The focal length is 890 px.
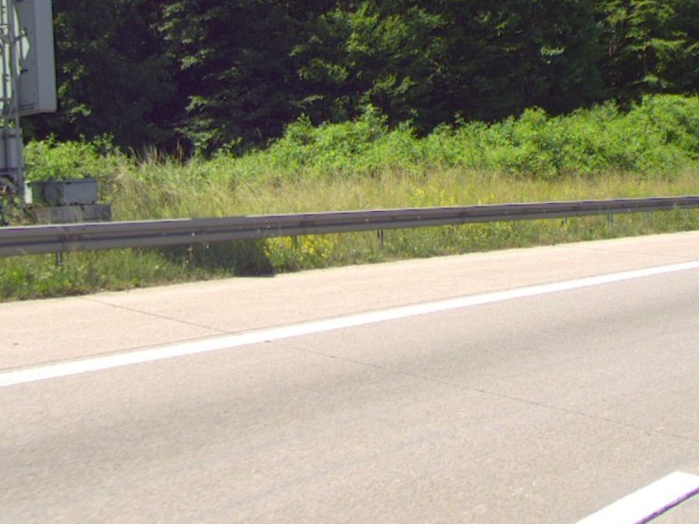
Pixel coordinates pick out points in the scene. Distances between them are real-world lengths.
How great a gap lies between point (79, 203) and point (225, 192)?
15.5 feet

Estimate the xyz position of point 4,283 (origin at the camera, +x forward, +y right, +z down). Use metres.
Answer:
(9.29, -3.72, 0.24)

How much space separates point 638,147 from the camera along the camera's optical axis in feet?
99.8

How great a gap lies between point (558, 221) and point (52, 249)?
11403 mm

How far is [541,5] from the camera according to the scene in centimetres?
4552

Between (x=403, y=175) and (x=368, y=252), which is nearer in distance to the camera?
(x=368, y=252)

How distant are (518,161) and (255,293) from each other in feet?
53.8

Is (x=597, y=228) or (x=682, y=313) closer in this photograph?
(x=682, y=313)

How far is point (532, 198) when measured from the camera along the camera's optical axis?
1986 cm

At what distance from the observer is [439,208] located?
50.1 feet

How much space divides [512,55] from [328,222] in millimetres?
34676

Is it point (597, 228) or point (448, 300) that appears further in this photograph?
point (597, 228)

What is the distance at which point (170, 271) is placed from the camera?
10936 millimetres

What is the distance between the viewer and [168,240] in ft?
36.2

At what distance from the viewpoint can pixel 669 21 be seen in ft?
217

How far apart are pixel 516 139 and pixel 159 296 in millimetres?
18475

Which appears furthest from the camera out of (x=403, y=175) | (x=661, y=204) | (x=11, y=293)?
(x=661, y=204)

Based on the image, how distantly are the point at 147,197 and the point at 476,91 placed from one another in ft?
107

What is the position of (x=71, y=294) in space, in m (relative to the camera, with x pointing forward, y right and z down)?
(9.65, -3.09, 0.37)

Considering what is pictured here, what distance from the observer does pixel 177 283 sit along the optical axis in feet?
34.9

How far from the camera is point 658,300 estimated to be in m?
10.3

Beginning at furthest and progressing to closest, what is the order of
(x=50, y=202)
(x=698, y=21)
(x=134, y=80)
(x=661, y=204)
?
(x=698, y=21)
(x=134, y=80)
(x=661, y=204)
(x=50, y=202)

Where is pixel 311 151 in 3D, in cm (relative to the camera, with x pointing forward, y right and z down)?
(2205, -96, -263)
